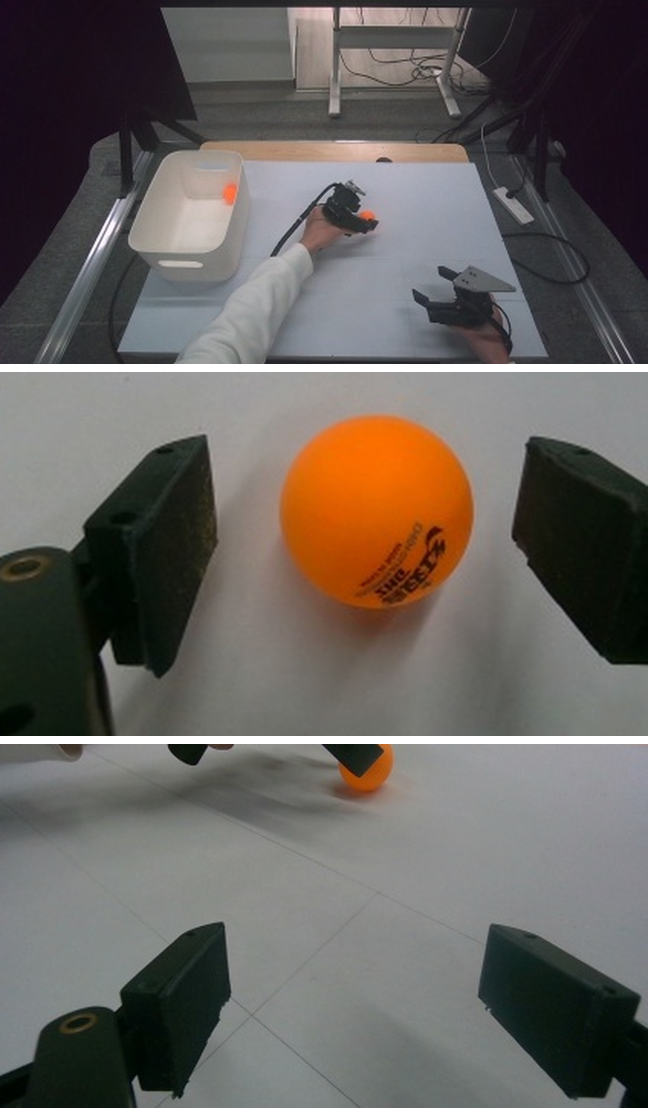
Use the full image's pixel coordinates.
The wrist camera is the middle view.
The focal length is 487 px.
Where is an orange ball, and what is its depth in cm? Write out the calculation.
Pixel: (376, 511)
Endpoints: (334, 426), (419, 597)
Size in the image = sqrt((419 - 334)^2 + (597 - 426)^2) = 191 px
Real size ≈ 3.6 cm
Depth = focal length * real size / size in the image = 487 * 3.6 / 191 = 9.2 cm
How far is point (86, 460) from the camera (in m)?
0.12
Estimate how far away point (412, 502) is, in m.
0.09
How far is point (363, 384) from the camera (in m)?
0.14
